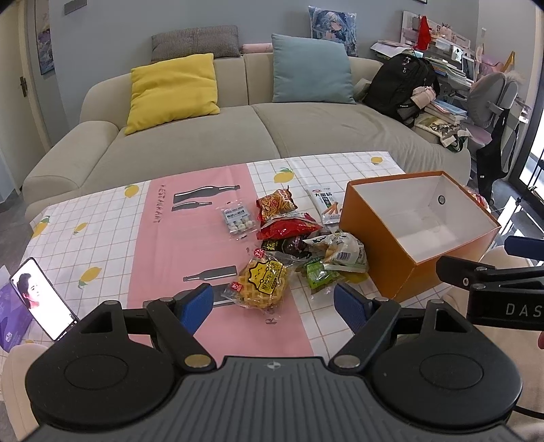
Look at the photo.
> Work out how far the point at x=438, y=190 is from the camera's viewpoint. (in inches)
Relative to the camera, the point at x=438, y=190 sits at a depth of 21.3 in.
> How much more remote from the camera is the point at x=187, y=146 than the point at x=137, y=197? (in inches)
The difference in camera distance, the point at x=187, y=146 minus the point at x=137, y=197, is 7.8 in.
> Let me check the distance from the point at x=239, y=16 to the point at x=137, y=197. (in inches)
The distance separating the point at x=239, y=16 and the point at x=137, y=197 is roughly 49.4 in.
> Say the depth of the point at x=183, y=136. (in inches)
The point at x=183, y=136 lies at roughly 34.6 in from the camera.
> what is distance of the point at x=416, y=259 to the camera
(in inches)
The point at x=416, y=259 has a depth from the camera of 18.1 in.
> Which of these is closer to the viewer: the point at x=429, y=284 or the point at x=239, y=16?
Comparing the point at x=429, y=284 with the point at x=239, y=16, the nearer to the camera is the point at x=429, y=284.
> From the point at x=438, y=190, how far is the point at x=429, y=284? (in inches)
The straight-line distance between the point at x=438, y=190 and the point at x=429, y=284 is 11.3 in.
